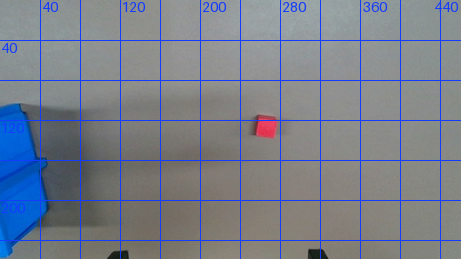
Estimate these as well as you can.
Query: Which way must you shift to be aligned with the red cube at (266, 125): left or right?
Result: right
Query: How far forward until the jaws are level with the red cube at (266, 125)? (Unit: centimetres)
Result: 41.4
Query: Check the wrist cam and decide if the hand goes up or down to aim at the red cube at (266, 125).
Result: up
